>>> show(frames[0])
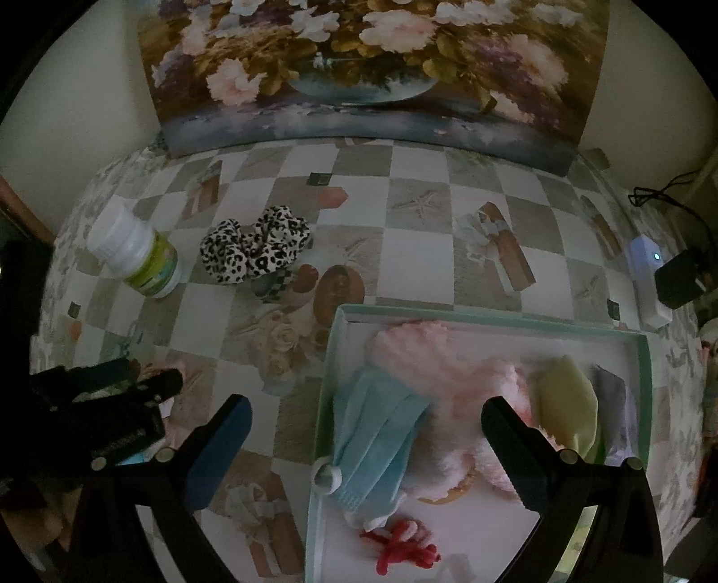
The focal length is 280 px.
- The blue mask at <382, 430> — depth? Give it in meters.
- 0.13 metres
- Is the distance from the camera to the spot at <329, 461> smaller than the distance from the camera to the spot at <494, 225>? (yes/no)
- yes
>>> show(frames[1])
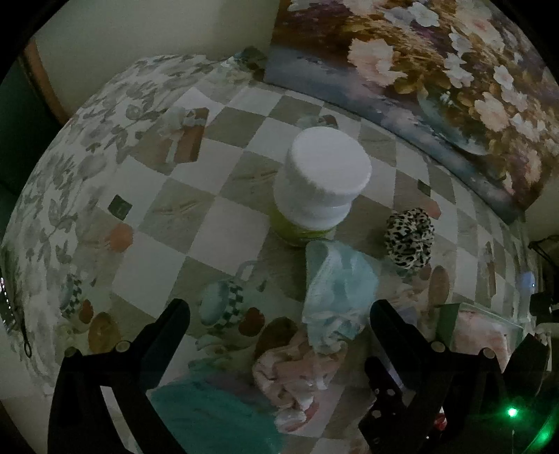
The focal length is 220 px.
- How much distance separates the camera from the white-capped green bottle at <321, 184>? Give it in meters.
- 0.11 metres
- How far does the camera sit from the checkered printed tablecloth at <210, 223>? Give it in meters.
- 0.20 metres
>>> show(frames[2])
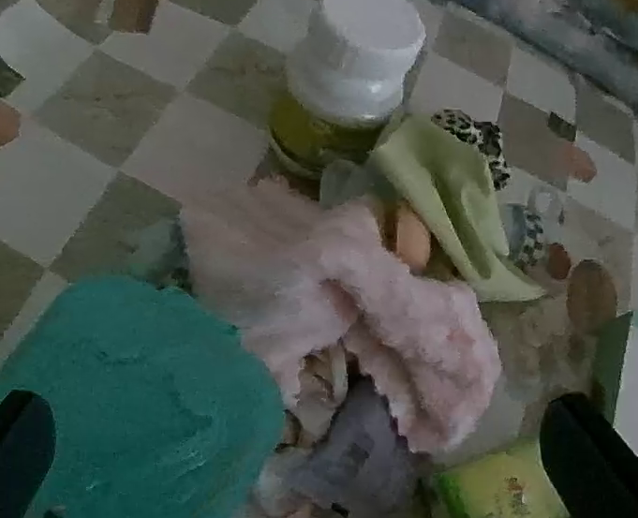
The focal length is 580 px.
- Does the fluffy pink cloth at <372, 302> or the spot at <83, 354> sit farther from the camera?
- the fluffy pink cloth at <372, 302>
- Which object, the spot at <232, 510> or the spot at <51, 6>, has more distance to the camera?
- the spot at <51, 6>
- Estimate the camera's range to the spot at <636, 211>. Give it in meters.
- 0.39 metres
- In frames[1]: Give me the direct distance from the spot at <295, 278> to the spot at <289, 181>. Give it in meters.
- 0.10 metres
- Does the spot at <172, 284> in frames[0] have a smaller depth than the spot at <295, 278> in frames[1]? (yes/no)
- no
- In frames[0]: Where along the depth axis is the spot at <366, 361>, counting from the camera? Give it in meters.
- 0.20 metres
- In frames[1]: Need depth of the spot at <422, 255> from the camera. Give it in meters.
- 0.18 metres
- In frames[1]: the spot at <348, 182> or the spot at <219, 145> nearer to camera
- the spot at <348, 182>
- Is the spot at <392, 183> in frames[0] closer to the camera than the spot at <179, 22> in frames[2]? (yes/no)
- yes
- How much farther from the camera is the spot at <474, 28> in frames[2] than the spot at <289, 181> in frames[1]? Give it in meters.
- 0.32 metres
